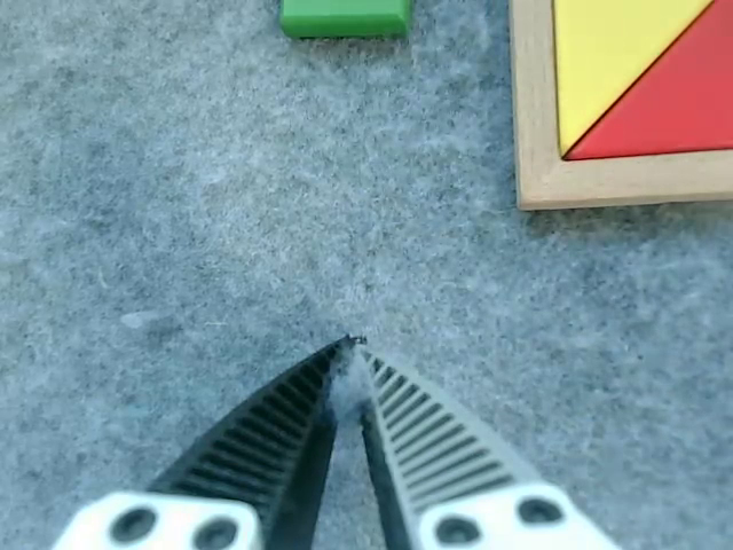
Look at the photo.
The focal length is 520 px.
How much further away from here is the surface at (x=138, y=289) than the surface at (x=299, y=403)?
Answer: 4.7 cm
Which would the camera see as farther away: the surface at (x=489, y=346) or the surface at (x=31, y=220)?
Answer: The surface at (x=31, y=220)
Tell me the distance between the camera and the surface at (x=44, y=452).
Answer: 15.3 cm
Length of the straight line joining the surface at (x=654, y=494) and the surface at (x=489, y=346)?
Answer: 5.0 cm
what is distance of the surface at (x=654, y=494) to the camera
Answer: 12.1 cm
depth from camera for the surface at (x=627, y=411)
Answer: 12.4 cm
